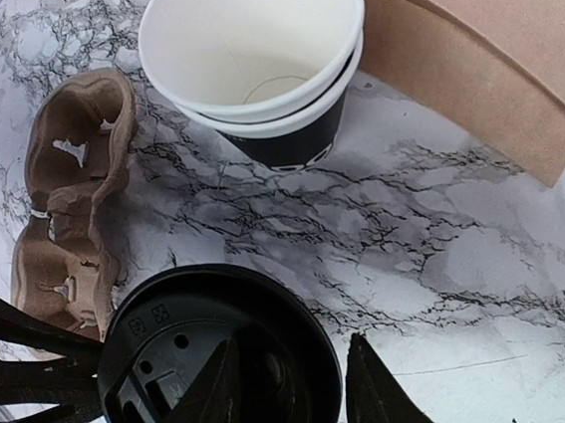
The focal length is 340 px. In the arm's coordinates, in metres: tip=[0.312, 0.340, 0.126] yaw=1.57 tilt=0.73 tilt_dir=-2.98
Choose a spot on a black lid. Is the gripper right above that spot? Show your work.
Black lid: at (173, 320)
Going straight down, the gripper lands at: (292, 355)
Gap right in the picture ≈ -0.035 m
Gap up in the picture ≈ 0.010 m
Picture right, in the arm's axes = (cos(yaw), sin(yaw)) = (cos(1.57), sin(1.57)) = (0.001, 1.000)
Picture up, in the arm's axes = (-sin(yaw), cos(yaw)) = (-1.000, 0.001)
Move = gap right * picture right + gap up * picture up = -0.035 * (0.001, 1.000) + 0.010 * (-1.000, 0.001) = (-0.010, -0.035) m
Goal = tip + move = (0.312, 0.340) + (-0.010, -0.035) = (0.302, 0.305) m
Distance to move = sqrt((-0.010)^2 + (-0.035)^2) = 0.036 m
Lined up (within 0.02 m)? 0.036 >= 0.02, so no
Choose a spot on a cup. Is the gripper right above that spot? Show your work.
Cup: at (249, 32)
Going straight down, the gripper lands at: (292, 355)
Gap right in the picture ≈ -0.022 m
Gap up in the picture ≈ 0.136 m
Picture right, in the arm's axes = (cos(yaw), sin(yaw)) = (cos(1.57), sin(1.57)) = (0.001, 1.000)
Picture up, in the arm's axes = (-sin(yaw), cos(yaw)) = (-1.000, 0.001)
Move = gap right * picture right + gap up * picture up = -0.022 * (0.001, 1.000) + 0.136 * (-1.000, 0.001) = (-0.136, -0.022) m
Goal = tip + move = (0.312, 0.340) + (-0.136, -0.022) = (0.176, 0.318) m
Distance to move = sqrt((-0.136)^2 + (-0.022)^2) = 0.138 m
Lined up (within 0.02 m)? 0.138 >= 0.02, so no
